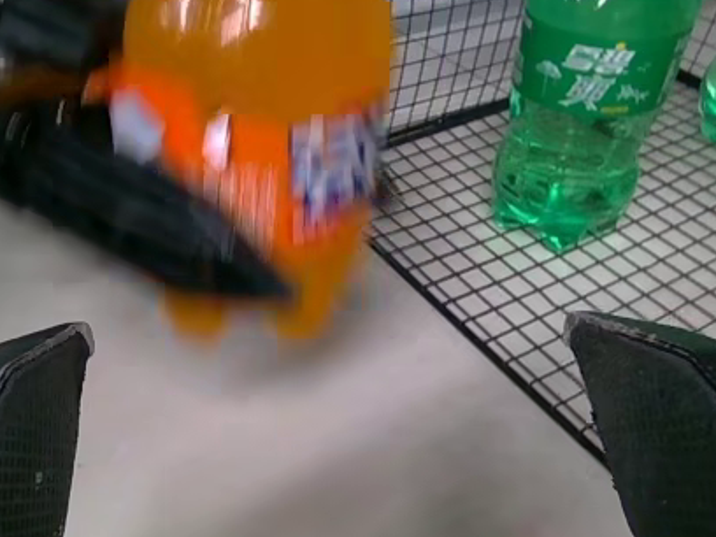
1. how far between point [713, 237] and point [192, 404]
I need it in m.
0.252
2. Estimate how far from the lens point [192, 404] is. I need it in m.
0.242
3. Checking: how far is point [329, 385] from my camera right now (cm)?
25.5
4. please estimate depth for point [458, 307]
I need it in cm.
29.3
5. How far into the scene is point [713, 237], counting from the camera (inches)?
13.5
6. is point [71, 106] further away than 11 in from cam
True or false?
false
